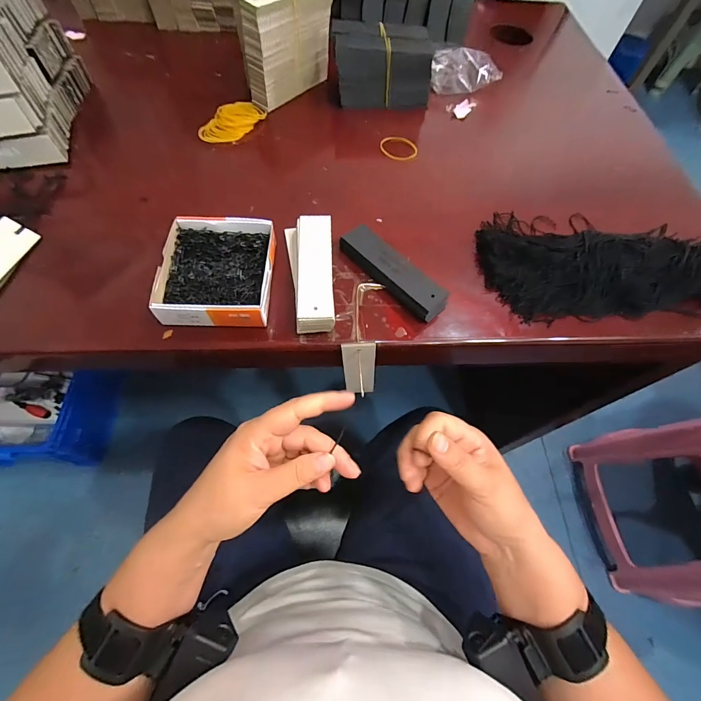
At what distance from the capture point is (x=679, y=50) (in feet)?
6.106

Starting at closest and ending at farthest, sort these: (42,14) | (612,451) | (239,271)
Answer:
(239,271) → (42,14) → (612,451)

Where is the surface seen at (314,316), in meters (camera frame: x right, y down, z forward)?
(-0.033, -0.031, 0.323)

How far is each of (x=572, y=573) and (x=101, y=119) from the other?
75.7cm

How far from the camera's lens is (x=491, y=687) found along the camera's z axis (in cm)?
22.5

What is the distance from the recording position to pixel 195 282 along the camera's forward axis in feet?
1.135

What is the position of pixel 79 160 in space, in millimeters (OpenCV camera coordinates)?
(-342, -240, 452)

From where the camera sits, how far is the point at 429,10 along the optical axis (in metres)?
0.571

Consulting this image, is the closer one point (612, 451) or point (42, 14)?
point (42, 14)

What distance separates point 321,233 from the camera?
36.6cm

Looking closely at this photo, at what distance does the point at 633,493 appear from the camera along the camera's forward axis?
1.041 meters

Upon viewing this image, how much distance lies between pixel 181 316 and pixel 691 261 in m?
0.514

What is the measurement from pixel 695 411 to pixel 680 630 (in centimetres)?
59.6

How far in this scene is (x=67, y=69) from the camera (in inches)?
18.17

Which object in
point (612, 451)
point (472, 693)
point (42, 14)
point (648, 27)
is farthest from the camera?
point (648, 27)

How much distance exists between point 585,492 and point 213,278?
1.086 meters

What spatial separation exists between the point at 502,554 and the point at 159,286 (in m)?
0.363

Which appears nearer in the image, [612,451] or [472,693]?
[472,693]

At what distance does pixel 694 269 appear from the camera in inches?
14.72

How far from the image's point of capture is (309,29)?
475 mm

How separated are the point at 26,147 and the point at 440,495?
575 mm

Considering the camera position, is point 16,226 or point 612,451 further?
point 612,451

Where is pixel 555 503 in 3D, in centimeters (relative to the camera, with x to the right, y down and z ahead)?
(55.4, 41.4, 97.0)
